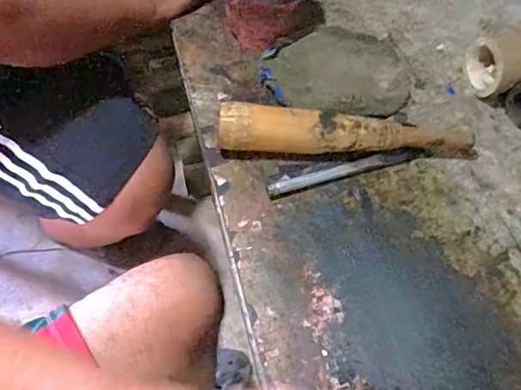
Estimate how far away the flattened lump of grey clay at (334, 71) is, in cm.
59.9
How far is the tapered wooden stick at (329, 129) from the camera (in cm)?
53.1
